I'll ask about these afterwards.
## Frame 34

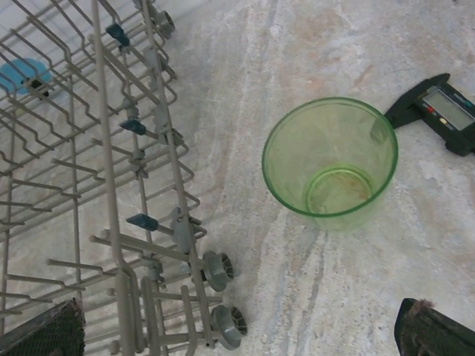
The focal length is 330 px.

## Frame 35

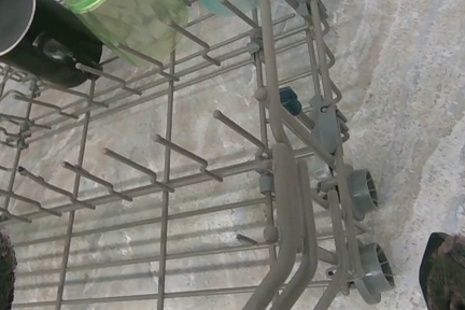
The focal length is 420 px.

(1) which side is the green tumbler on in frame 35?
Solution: left
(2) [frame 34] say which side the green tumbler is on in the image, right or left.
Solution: right
